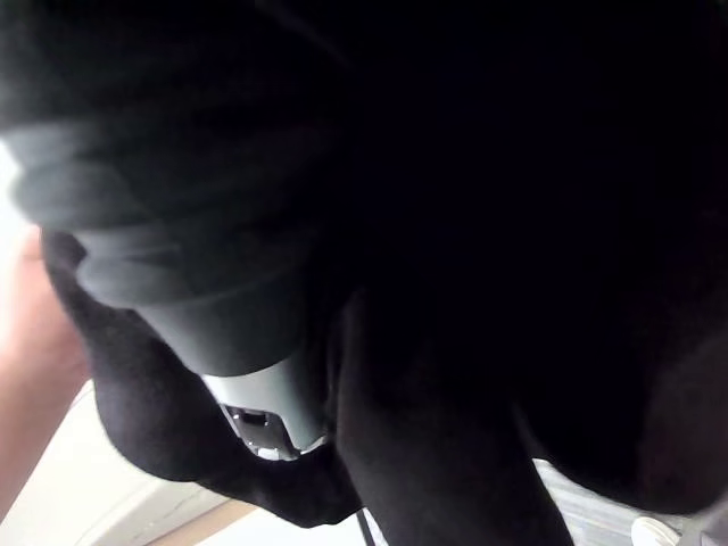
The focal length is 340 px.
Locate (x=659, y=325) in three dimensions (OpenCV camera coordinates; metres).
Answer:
(0.084, 0.011, 0.095)

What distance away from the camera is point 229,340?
0.218ft

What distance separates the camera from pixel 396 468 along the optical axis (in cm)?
7.4

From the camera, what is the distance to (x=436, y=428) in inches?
2.92

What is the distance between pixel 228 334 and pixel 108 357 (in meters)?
0.039

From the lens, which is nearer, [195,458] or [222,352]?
[222,352]

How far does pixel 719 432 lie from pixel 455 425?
0.075 metres

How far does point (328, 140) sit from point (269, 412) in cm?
5.9

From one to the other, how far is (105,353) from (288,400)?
0.151 feet

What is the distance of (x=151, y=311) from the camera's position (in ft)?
0.206

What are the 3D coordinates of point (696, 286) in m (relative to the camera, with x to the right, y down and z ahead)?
(0.089, 0.000, 0.089)

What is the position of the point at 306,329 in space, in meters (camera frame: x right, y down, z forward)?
(-0.011, 0.009, 0.075)

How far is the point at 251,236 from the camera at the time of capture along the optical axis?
6.0 cm

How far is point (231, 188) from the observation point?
0.181 feet

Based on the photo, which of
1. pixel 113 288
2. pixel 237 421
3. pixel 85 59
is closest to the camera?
pixel 85 59

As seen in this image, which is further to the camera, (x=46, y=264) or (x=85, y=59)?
(x=46, y=264)

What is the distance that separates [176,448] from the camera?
9.2cm

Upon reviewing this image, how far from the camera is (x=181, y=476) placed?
0.097 meters

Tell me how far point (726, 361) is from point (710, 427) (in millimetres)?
18

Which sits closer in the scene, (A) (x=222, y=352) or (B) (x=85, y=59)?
(B) (x=85, y=59)

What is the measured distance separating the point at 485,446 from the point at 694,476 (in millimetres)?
70

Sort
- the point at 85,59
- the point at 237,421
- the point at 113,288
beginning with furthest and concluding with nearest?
1. the point at 237,421
2. the point at 113,288
3. the point at 85,59

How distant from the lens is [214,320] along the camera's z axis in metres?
0.064
